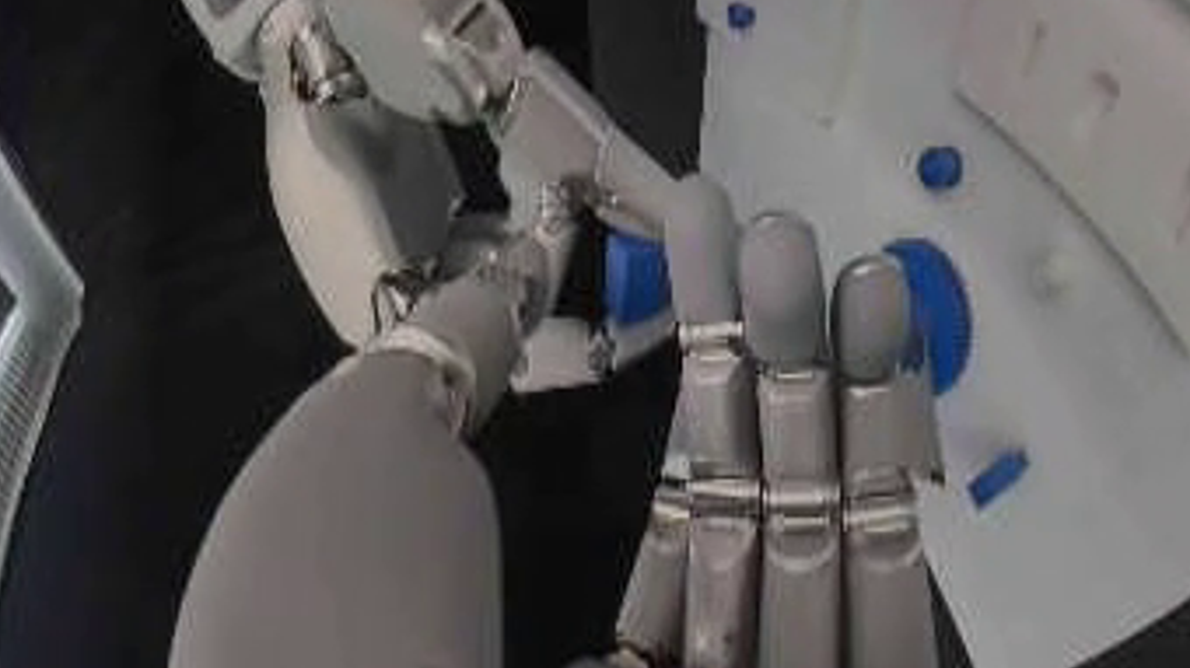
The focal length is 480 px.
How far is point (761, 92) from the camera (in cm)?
27.2
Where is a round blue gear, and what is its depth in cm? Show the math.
Position in the image: (936, 285)
Endpoints: (915, 239), (962, 371)
Size in the image = √((962 - 915)² + (371 - 239)²) = 140 px
Physical size ≈ 5.0 cm
Distance from the camera = focal length × physical size / size in the image = 480 × 5.0 / 140 = 17.1 cm
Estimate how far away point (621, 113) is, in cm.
58.1
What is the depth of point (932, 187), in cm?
15.5
